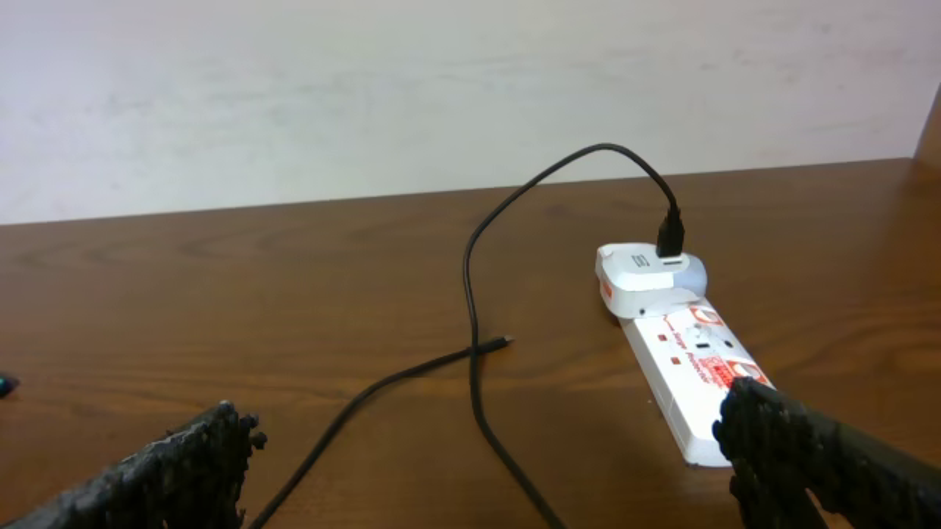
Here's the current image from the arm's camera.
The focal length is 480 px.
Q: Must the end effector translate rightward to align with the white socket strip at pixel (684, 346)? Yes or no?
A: Yes
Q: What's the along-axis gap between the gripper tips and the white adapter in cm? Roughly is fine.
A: 22
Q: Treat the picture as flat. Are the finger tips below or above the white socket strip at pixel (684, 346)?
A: Below
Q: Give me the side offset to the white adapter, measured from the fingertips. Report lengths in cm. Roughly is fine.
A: right: 12
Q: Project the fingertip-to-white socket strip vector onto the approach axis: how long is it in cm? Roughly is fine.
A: 18
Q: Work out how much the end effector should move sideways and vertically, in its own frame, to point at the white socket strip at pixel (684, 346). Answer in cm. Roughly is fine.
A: right: 14 and down: 10
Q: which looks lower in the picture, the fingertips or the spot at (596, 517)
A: The spot at (596, 517)
